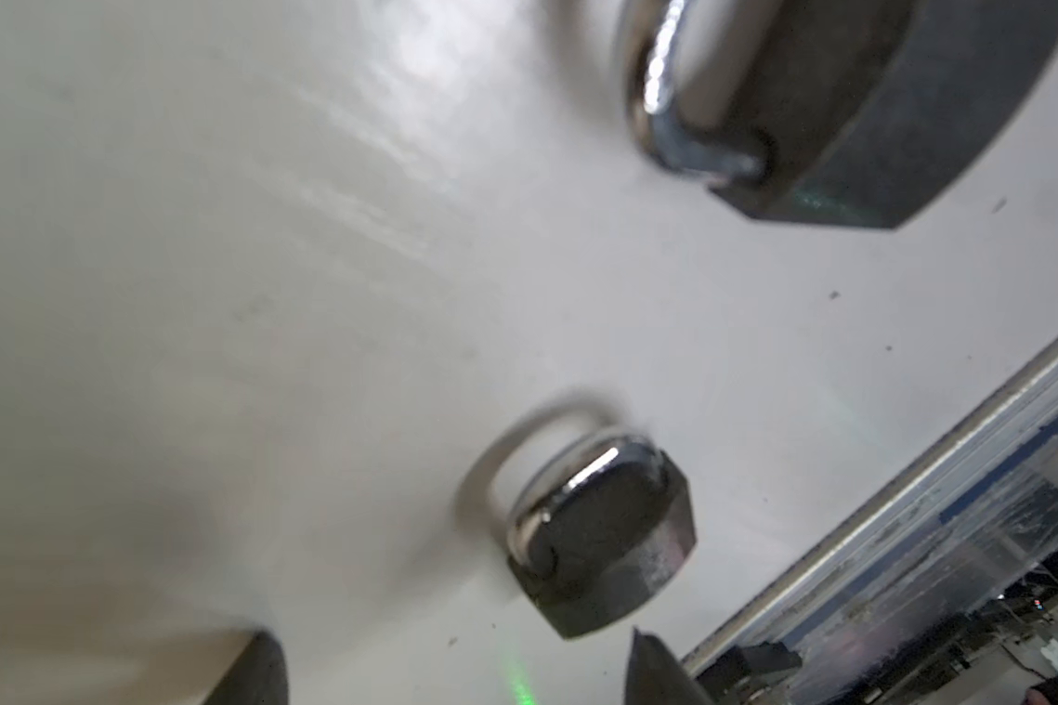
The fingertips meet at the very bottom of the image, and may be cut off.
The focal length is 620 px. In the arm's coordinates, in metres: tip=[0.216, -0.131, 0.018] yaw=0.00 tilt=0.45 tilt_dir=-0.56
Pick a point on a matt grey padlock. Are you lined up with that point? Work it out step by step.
Matt grey padlock: at (600, 538)
Where the gripper would land: (420, 588)
Gap right in the picture ~ 0.026 m
Gap up in the picture ~ 0.014 m
Picture right, in the arm's axes = (cos(yaw), sin(yaw)) = (cos(0.00), sin(0.00)) = (1.000, 0.000)
Picture up, in the arm's axes = (-sin(yaw), cos(yaw)) = (0.000, 1.000)
Move = gap right * picture right + gap up * picture up = 0.026 * (1.000, 0.000) + 0.014 * (0.000, 1.000) = (0.026, 0.014) m
Target = tip + move = (0.216, -0.131) + (0.026, 0.014) = (0.242, -0.117) m
Distance to move = sqrt(0.026**2 + 0.014**2) = 0.030 m
Lined up (within 0.02 m)? 0.030 >= 0.02, so no
